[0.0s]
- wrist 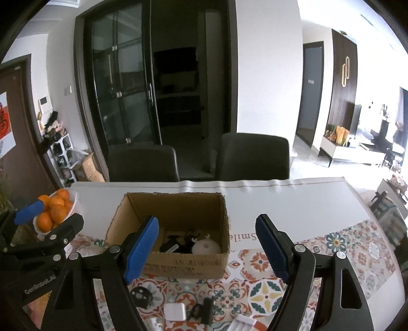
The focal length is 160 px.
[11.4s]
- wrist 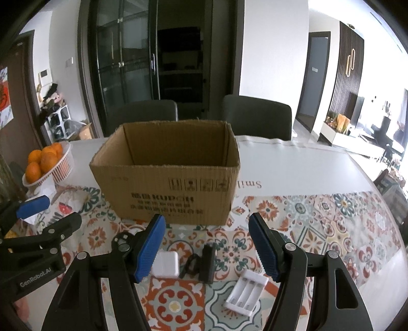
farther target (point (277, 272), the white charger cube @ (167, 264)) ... the white charger cube @ (167, 264)
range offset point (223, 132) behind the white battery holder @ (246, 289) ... 117 mm
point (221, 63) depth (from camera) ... 1196 mm
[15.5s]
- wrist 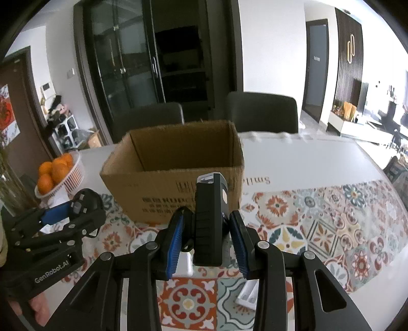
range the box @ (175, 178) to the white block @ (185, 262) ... 138 mm
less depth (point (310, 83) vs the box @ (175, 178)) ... the box @ (175, 178)
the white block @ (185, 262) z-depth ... 227 mm
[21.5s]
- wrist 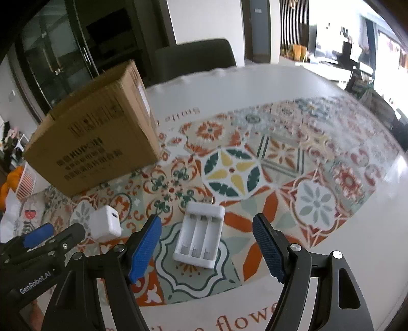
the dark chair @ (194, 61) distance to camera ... 572 mm
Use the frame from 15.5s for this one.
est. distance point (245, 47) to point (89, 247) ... 1476 mm
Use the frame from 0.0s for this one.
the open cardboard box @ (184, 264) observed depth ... 246 mm
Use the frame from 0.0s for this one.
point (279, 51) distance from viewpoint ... 893 mm
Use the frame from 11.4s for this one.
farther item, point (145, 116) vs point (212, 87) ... point (212, 87)
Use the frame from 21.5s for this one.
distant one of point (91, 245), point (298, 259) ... point (91, 245)
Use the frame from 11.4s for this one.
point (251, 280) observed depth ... 205 mm
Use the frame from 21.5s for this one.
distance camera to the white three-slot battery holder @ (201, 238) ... 172 mm
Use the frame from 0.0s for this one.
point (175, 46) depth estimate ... 1156 mm
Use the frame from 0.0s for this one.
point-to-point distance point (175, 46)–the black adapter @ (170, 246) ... 1692 mm
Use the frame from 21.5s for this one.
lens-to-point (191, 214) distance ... 188 mm
